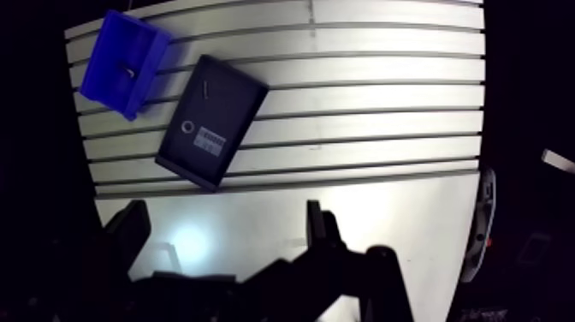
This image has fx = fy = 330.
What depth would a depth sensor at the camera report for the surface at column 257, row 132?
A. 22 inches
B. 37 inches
A

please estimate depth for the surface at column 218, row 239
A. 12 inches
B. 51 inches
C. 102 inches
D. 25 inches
D

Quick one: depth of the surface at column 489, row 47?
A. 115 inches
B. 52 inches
B

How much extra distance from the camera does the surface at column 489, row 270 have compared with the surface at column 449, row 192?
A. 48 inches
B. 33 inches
A

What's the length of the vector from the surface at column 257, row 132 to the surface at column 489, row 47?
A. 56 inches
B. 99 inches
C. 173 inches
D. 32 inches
A

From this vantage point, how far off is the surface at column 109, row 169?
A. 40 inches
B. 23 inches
B

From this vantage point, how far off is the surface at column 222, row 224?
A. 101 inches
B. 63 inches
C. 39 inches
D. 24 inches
D

